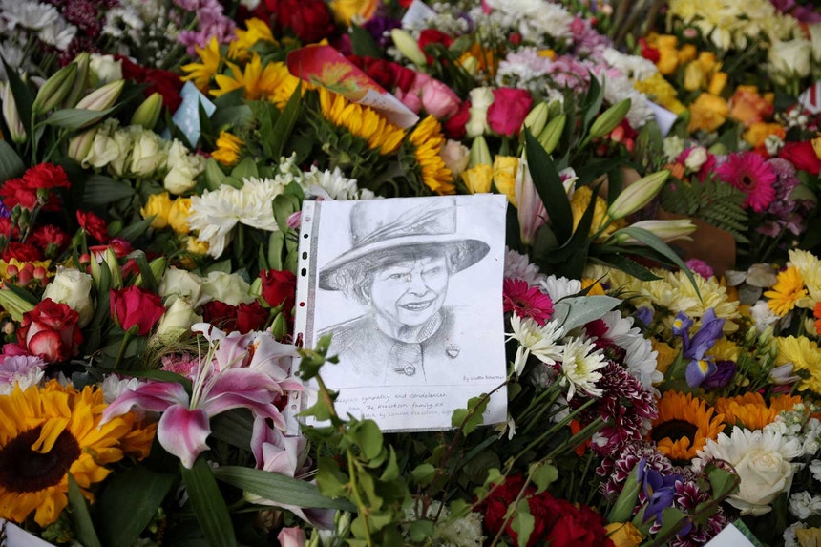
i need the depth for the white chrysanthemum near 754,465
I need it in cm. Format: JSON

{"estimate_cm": 116.3}

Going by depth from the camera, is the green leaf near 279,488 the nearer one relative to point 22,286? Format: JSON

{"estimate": true}

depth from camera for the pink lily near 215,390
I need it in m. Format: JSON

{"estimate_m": 1.078}

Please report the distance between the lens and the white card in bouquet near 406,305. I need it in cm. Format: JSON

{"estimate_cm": 117.6}

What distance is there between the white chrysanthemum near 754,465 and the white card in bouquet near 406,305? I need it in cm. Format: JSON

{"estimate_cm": 40.7}

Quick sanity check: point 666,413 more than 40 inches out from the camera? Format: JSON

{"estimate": true}

